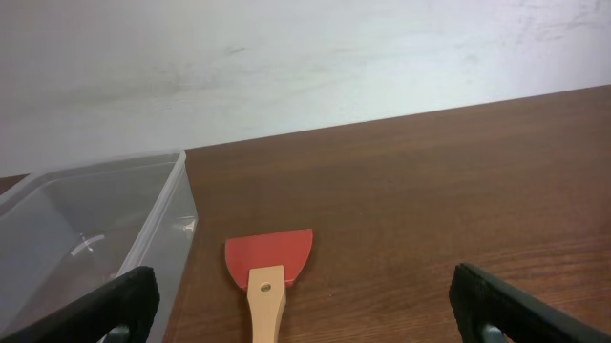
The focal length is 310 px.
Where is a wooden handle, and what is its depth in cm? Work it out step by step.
Position in the image: (265, 277)
Endpoints: (249, 304), (284, 304)
Apparent span = 284 - 249 = 35 px
Physical span ≈ 3.2 cm
Distance from the camera = focal length * physical span / apparent span = 310 * 3.2 / 35 = 28.3 cm
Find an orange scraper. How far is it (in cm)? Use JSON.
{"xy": [265, 257], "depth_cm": 32.4}
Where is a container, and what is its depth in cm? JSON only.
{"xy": [98, 218], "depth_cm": 40.5}
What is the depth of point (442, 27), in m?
0.578
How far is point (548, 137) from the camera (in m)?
0.504
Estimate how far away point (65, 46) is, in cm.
52.1
